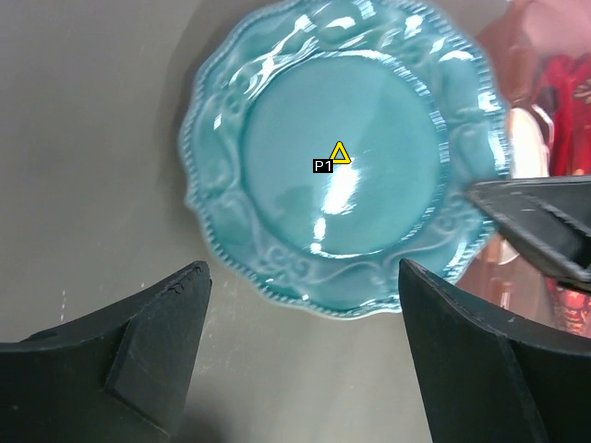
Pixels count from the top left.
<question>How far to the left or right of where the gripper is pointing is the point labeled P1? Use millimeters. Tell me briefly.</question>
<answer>Should be 23 mm to the right.</answer>
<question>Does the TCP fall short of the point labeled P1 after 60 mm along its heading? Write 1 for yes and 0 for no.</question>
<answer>1</answer>
